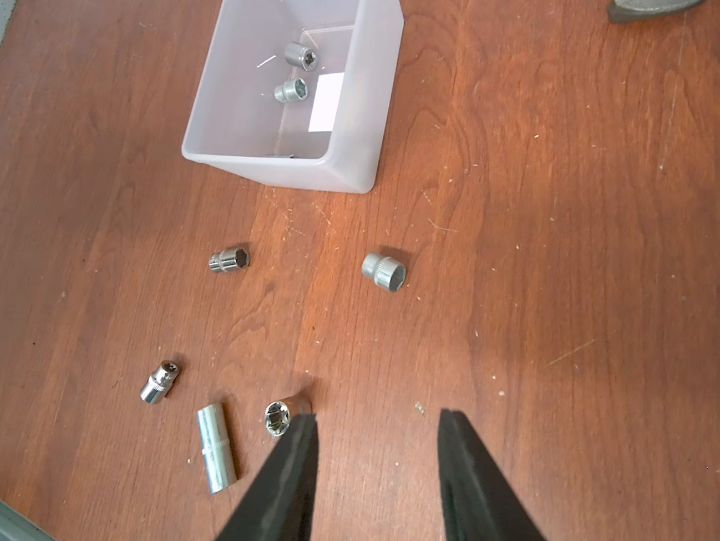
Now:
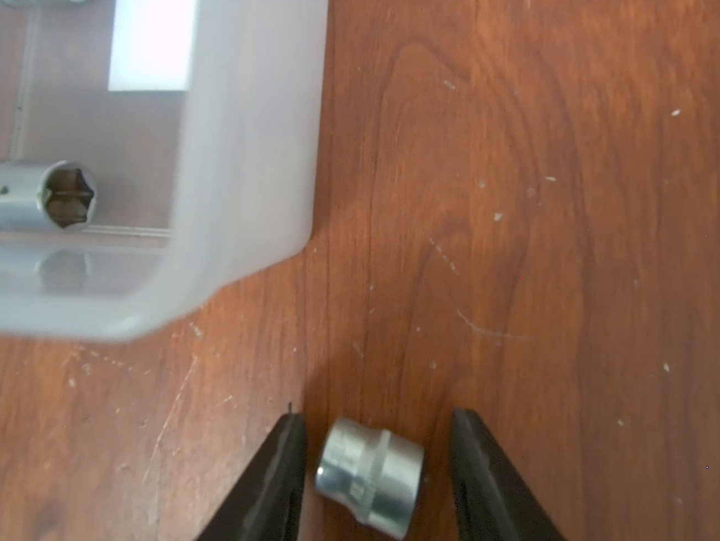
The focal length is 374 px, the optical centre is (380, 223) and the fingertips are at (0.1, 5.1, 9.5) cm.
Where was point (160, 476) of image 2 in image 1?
[310, 276]
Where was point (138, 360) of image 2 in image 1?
[307, 231]
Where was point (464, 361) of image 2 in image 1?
[429, 239]
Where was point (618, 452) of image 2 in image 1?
[490, 281]
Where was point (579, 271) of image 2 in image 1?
[483, 205]
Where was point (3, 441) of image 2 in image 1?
[259, 258]
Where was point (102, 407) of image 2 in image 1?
[293, 248]
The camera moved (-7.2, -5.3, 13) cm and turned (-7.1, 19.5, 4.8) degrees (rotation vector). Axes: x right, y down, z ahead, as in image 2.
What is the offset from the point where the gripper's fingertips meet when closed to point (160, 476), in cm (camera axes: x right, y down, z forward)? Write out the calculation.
In image 1: (310, 276)
Lens distortion: small
Corrected for the turn = (310, 276) rotated by (7.1, -19.5, -4.8) degrees = (169, 245)
Parallax in y = 245 - 476 = -231 px
Pixels from centre = 245 - 223 = 22 px
Depth = (focal length * move down - pixels from centre * move ahead) / parallax = (374 * (-5.3) - 22 * 13) / (-231) = (-1982.2 - 286) / (-231) = -2268.2 / (-231) = 9.8 cm
Right of the camera: about -5.8 cm
Down from the camera: about 6.2 cm
Offset = (right, down, depth) - fingertips = (-5.8, 6.2, 9.8) - (0.1, 5.1, 9.5) = (-5.9, 1.1, 0.3) cm
Between the fingers? no
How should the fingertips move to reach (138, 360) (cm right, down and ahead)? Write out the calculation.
In image 1: (307, 231)
Lens distortion: small
Corrected for the turn = (307, 231) rotated by (7.1, -19.5, -4.8) degrees = (158, 195)
Parallax in y = 195 - 360 = -165 px
Pixels from centre = 195 - 223 = -28 px
Depth = (focal length * move down - pixels from centre * move ahead) / parallax = (374 * (-5.3) - (-28) * 13) / (-165) = (-1982.2 - (-364)) / (-165) = -1618.2 / (-165) = 9.8 cm
Right of the camera: about -6.4 cm
Down from the camera: about 3.4 cm
Offset = (right, down, depth) - fingertips = (-6.4, 3.4, 9.8) - (0.1, 5.1, 9.5) = (-6.5, -1.7, 0.3) cm
Between the fingers? no
